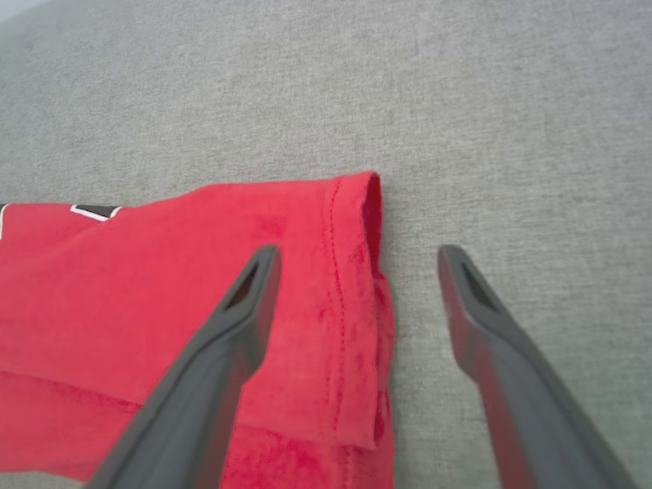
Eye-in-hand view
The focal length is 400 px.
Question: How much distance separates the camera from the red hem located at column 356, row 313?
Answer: 0.138 meters

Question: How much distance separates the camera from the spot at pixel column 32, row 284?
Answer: 0.217 meters

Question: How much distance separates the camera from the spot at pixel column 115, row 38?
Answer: 0.317 meters

